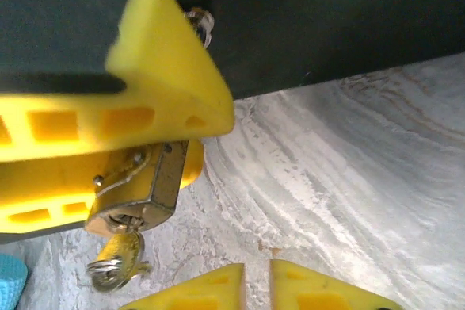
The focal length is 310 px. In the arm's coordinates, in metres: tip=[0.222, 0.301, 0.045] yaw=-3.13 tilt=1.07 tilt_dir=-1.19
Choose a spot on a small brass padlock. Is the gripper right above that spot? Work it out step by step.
Small brass padlock: at (140, 193)
Where the gripper would land: (302, 287)
Offset right in the image ≈ -0.003 m
Offset up in the image ≈ 0.012 m
Image right, in the arm's axes = (cos(yaw), sin(yaw)) = (cos(-3.13), sin(-3.13)) = (-1.000, -0.012)
Image up, in the arm's axes = (-sin(yaw), cos(yaw)) = (0.012, -1.000)
Move = offset right × image right + offset up × image up = -0.003 × (-1.000, -0.012) + 0.012 × (0.012, -1.000) = (0.003, -0.012) m
Goal = tip + move = (0.222, 0.301) + (0.003, -0.012) = (0.225, 0.289) m
Length of the move = √(0.003² + (-0.012)²) = 0.012 m
Lined up (within 0.02 m)? 0.012 < 0.02, so yes
